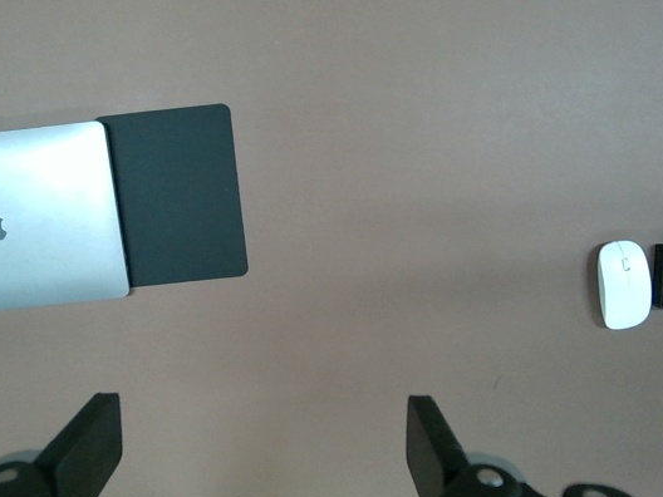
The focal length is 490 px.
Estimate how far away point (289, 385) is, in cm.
62.1
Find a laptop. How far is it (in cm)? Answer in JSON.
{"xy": [4, 221], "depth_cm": 57.2}
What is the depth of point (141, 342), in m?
0.609
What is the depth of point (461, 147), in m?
0.585
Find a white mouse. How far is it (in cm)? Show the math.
Pixel: (623, 271)
Endpoints: (622, 241), (627, 328)
Span in pixels = √((627 − 622)² + (328 − 241)²) = 87 px
Real span ≈ 11.1 cm
Depth = focal length × real span / span in pixels = 490 × 11.1 / 87 = 62.5 cm
